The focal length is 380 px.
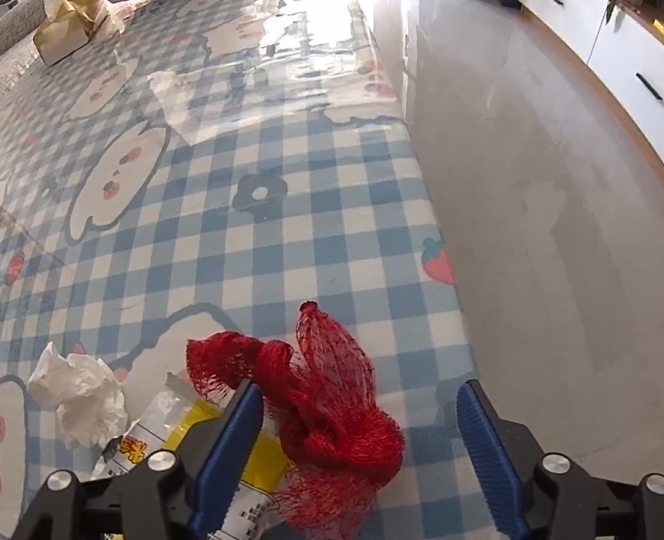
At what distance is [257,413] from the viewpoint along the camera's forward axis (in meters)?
0.104

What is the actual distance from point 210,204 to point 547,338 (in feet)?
2.169

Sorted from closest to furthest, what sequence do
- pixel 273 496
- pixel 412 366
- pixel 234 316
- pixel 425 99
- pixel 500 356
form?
pixel 273 496 → pixel 412 366 → pixel 234 316 → pixel 500 356 → pixel 425 99

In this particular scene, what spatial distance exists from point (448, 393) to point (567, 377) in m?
0.612

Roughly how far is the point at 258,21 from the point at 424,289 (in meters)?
0.326

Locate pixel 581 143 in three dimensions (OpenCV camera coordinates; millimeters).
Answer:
(688, -369, 842)

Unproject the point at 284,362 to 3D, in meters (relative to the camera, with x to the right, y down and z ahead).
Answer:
(-0.016, 0.030, 0.121)

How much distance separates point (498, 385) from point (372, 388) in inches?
22.43

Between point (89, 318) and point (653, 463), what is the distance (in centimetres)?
86.5

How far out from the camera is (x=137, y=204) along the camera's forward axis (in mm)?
206

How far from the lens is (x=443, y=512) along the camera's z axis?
0.112 m

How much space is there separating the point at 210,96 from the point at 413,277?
0.675ft

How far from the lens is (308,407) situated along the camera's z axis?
0.114 metres

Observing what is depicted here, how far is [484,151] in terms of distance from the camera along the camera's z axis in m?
0.870

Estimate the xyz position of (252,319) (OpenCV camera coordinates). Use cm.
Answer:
(-3.4, 2.1, 16.0)

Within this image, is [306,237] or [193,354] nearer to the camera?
[193,354]

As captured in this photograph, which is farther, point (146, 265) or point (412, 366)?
point (146, 265)

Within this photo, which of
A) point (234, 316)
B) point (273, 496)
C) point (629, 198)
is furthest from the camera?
point (629, 198)

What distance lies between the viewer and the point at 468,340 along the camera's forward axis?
0.473 feet

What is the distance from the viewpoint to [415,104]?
3.257 ft

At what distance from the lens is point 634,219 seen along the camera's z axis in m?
0.704

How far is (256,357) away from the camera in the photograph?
0.401ft
